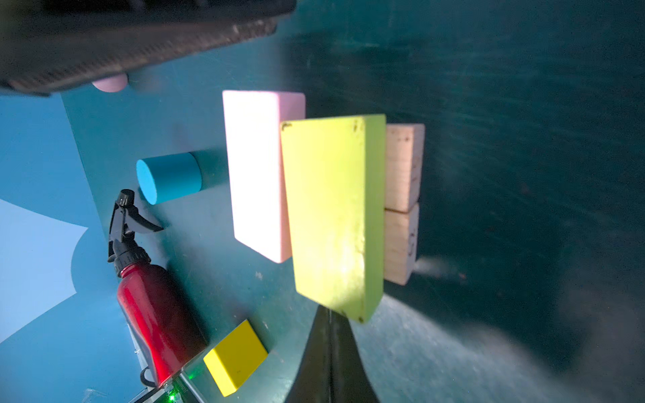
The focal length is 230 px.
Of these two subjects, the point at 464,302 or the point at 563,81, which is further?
the point at 464,302

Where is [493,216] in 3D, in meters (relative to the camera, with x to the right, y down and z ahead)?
(0.052, 0.009, 0.070)

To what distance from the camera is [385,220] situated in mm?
75

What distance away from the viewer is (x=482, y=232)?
73 mm

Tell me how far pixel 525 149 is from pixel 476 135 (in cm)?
1.2

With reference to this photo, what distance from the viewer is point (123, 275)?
0.25 meters

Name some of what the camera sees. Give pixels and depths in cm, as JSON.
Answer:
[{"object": "lime slab", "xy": [332, 216], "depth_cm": 6.8}]

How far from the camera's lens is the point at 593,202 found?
5.7cm

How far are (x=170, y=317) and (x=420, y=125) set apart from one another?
290mm

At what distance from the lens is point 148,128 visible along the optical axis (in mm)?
208

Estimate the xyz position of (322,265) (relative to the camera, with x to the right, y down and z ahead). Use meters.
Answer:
(-0.001, 0.025, 0.075)

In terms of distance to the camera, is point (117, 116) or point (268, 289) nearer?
point (268, 289)

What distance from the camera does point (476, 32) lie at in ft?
0.20

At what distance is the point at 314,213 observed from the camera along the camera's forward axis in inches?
2.81

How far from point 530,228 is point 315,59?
0.299 feet

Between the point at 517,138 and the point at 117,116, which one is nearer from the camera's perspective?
the point at 517,138

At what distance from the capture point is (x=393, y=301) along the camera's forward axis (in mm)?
98

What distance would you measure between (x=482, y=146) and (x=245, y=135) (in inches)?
3.05
